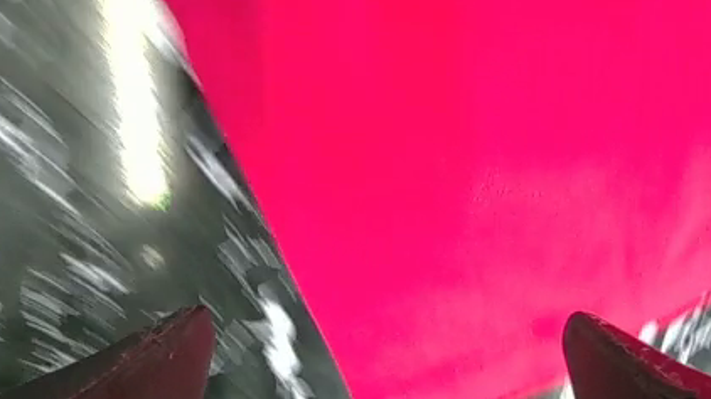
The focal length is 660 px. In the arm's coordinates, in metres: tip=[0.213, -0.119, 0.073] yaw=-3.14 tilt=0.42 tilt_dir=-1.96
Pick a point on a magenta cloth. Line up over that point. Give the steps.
Magenta cloth: pixel (529, 78)
Where the gripper would land: (354, 212)
Gap right in the image ~ 0.052 m
Gap up in the image ~ 0.041 m
Image right, in the arm's axes = (cos(yaw), sin(yaw)) = (cos(-3.14), sin(-3.14)) = (-1.000, -0.002)
Image up, in the arm's axes = (-sin(yaw), cos(yaw)) = (0.002, -1.000)
Move = gap right * image right + gap up * image up = 0.052 * (-1.000, -0.002) + 0.041 * (0.002, -1.000) = (-0.052, -0.041) m
Goal = tip + move = (0.213, -0.119) + (-0.052, -0.041) = (0.161, -0.160) m
Length of the move = sqrt((-0.052)**2 + (-0.041)**2) = 0.066 m
Lined up to begin with (within 0.02 m)? 0.066 >= 0.02, so no
